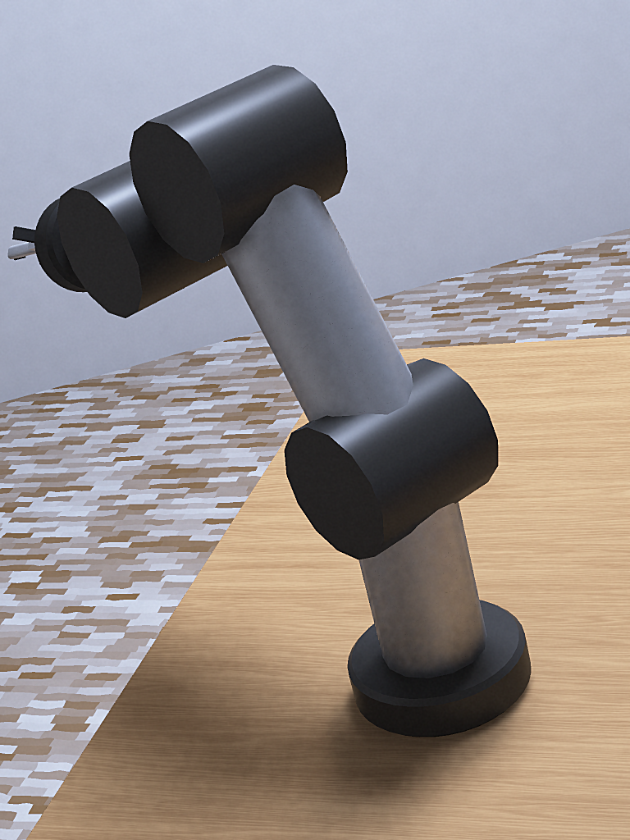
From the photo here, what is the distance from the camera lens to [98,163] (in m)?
4.087

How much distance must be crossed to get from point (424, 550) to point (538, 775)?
0.174 metres

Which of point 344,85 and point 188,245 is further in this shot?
point 344,85

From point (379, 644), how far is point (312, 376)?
244 mm

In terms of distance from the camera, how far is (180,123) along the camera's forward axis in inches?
45.90

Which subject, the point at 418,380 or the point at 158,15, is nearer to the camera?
the point at 418,380

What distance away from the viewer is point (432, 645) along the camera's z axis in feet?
4.168

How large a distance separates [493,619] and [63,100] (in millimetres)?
2910

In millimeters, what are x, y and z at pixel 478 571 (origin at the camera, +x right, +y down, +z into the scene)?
(136, 126, 1460)

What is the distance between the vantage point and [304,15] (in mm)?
4028

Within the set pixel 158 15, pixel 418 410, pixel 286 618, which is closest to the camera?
pixel 418 410

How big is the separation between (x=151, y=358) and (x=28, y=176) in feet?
1.792

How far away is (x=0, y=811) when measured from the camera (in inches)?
111.73

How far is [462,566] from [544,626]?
0.464ft

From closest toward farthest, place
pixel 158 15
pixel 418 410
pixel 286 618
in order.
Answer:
pixel 418 410 → pixel 286 618 → pixel 158 15

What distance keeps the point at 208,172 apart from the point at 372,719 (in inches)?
16.78

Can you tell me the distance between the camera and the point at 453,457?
1211 millimetres

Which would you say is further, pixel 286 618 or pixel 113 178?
pixel 286 618

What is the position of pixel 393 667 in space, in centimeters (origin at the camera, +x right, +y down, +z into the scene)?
(5.8, 18.3, 129.8)

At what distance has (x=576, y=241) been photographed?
14.368ft

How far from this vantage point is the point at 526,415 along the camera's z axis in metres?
1.683

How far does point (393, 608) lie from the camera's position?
1.262 m

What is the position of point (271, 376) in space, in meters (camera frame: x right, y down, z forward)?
(-0.100, -0.100, 4.078)
